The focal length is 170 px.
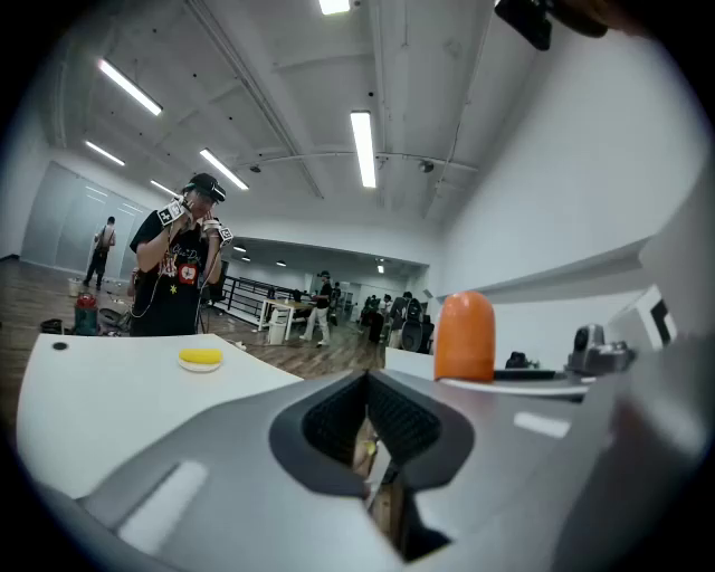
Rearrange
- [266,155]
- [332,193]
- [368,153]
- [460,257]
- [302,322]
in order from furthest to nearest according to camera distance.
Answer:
[302,322], [332,193], [266,155], [460,257], [368,153]

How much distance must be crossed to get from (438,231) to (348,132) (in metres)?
2.402

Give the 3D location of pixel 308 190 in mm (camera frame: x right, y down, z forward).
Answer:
(-1131, -2103, 3388)

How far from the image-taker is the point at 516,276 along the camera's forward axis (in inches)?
38.34

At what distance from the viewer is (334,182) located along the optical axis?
9.774 feet

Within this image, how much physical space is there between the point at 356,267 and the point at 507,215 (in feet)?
12.919

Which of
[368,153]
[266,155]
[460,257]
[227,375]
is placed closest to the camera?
[227,375]

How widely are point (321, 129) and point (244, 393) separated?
2.896 metres

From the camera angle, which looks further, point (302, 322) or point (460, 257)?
point (302, 322)

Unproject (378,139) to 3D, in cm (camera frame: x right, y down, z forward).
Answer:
(22.9, -183.3, 172.6)

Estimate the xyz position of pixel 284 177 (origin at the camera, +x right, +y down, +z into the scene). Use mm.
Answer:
(-1553, -2225, 2965)

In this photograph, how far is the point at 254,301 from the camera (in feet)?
13.428

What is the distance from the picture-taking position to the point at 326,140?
202.3 centimetres

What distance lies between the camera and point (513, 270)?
3.346 feet

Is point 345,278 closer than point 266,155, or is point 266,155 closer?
point 266,155

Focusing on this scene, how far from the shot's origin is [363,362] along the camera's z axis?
108.53 inches

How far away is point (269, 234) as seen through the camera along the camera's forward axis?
3.520 meters

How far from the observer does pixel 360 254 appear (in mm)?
3353

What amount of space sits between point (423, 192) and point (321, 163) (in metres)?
1.846

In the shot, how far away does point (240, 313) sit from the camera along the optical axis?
3670mm

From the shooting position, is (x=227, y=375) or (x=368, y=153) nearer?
(x=227, y=375)

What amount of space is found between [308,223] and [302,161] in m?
1.304

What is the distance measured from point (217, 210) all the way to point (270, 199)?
1998 mm
